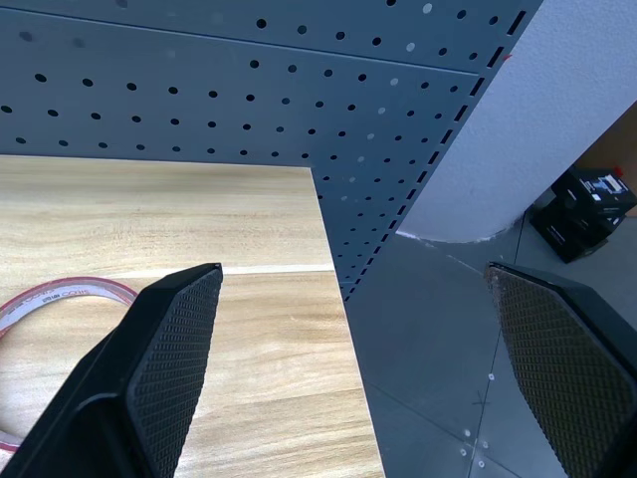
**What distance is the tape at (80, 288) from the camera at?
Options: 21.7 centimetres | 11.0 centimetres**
21.7 centimetres

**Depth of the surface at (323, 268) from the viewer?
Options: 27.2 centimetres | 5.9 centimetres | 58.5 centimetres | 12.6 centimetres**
27.2 centimetres

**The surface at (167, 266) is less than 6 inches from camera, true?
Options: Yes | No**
No

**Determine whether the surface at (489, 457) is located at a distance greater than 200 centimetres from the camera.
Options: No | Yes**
No

